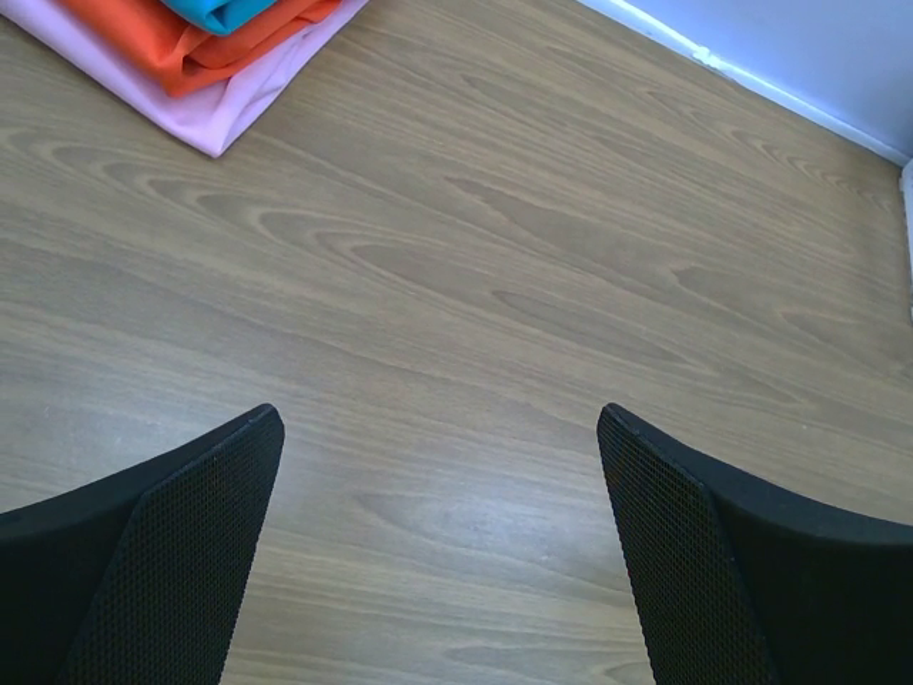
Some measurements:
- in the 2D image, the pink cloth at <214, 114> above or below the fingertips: Above.
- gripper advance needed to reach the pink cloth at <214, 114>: 23.2 cm.
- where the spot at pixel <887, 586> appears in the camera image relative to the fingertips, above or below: Below.
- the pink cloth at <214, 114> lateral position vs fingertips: Left by 13.7 cm.
